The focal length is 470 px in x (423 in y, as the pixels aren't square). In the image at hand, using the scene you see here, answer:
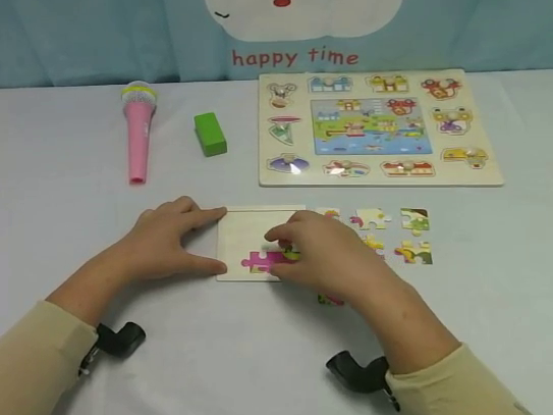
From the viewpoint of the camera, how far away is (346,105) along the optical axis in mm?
701

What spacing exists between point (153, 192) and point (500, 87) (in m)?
0.52

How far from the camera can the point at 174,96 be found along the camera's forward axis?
692mm

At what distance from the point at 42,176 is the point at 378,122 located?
0.48m

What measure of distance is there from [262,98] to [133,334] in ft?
1.35

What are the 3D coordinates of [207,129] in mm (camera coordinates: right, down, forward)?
(-94, -119, 638)

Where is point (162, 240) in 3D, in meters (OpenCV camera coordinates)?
(-0.123, 0.040, 0.501)

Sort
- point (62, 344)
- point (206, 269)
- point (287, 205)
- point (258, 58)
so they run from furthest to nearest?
point (258, 58)
point (287, 205)
point (206, 269)
point (62, 344)

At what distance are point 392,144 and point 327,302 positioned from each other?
0.26 m

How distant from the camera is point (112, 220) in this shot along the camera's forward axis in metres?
0.59

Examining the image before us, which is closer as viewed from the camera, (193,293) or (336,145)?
(193,293)

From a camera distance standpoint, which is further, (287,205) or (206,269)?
(287,205)

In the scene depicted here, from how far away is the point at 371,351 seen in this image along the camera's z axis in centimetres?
51.7

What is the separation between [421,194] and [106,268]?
39.4 centimetres

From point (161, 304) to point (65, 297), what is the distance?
12.3 centimetres

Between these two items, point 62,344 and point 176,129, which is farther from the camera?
point 176,129

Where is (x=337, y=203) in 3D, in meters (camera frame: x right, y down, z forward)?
(0.075, -0.005, 0.614)

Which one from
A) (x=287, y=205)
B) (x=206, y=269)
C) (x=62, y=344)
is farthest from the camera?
(x=287, y=205)

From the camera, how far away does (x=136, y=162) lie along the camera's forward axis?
0.62m

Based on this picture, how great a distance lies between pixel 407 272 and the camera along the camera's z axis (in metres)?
0.57

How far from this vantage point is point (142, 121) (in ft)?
2.10

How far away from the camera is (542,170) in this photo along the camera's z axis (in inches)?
25.51

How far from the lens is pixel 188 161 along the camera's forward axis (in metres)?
0.64
